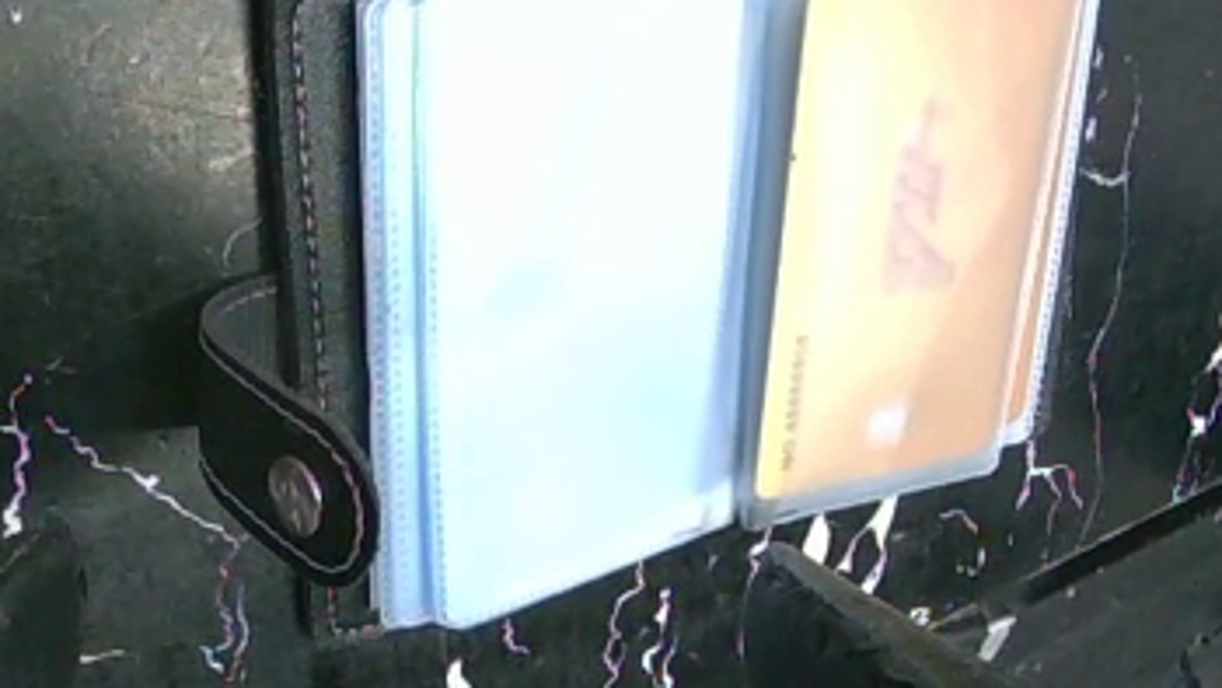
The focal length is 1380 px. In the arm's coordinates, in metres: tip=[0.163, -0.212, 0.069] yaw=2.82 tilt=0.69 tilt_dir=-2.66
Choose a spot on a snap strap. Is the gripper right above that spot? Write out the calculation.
Snap strap: at (281, 462)
Spot straight below the gripper: (372, 538)
Gap right in the image ≈ -0.005 m
Gap up in the image ≈ 0.006 m
Image right, in the arm's axes = (cos(yaw), sin(yaw)) = (cos(2.82), sin(2.82)) = (-0.949, 0.316)
Image up, in the arm's axes = (-sin(yaw), cos(yaw)) = (-0.316, -0.949)
Move = gap right × image right + gap up × image up = -0.005 × (-0.949, 0.316) + 0.006 × (-0.316, -0.949) = (0.003, -0.007) m
Goal = tip + move = (0.163, -0.212) + (0.003, -0.007) = (0.166, -0.219) m
Length of the move = √(0.003² + (-0.007)²) = 0.008 m
Lined up (within 0.02 m)? 0.008 < 0.02, so yes
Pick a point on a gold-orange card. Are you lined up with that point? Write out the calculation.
Gold-orange card: at (919, 228)
Spot straight below the gripper: (372, 538)
Gap right in the image ≈ 0.119 m
Gap up in the image ≈ 0.012 m
Image right, in the arm's axes = (cos(yaw), sin(yaw)) = (cos(2.82), sin(2.82)) = (-0.949, 0.316)
Image up, in the arm's axes = (-sin(yaw), cos(yaw)) = (-0.316, -0.949)
Move = gap right × image right + gap up × image up = 0.119 × (-0.949, 0.316) + 0.012 × (-0.316, -0.949) = (-0.117, 0.026) m
Goal = tip + move = (0.163, -0.212) + (-0.117, 0.026) = (0.046, -0.186) m
Length of the move = √((-0.117)² + 0.026²) = 0.120 m
Lined up (within 0.02 m)? 0.120 ≥ 0.02, so no
